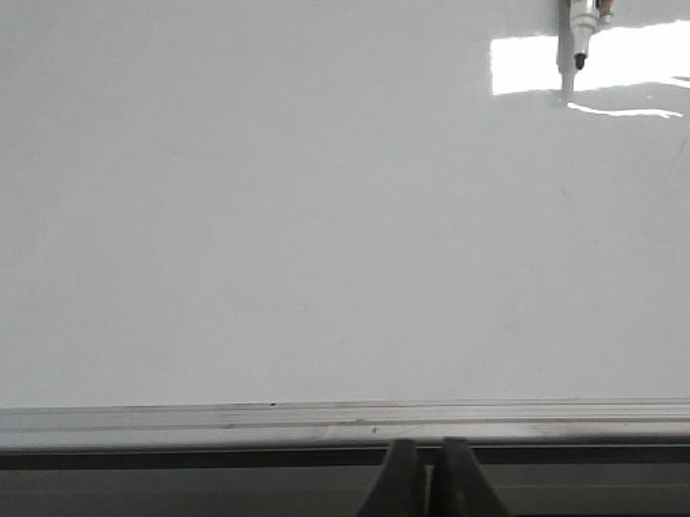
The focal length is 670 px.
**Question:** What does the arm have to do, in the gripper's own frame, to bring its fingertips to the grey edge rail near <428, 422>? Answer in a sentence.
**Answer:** Measured from the fingertips in gripper coordinates, the grey edge rail near <428, 422> lies 0.3 cm right, 9.1 cm down and 17.1 cm forward.

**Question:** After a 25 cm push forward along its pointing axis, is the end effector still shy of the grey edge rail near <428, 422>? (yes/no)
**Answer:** No.

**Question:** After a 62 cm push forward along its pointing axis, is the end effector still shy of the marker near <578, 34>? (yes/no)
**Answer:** No.

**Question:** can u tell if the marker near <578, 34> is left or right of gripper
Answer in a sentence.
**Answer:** Horizontally, the marker near <578, 34> is offset from the gripper to the right.

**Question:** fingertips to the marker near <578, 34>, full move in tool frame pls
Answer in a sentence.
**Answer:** Measured from the fingertips in the end effector's frame, the marker near <578, 34> lies 7.9 cm right, 7.7 cm up and 26.1 cm forward.

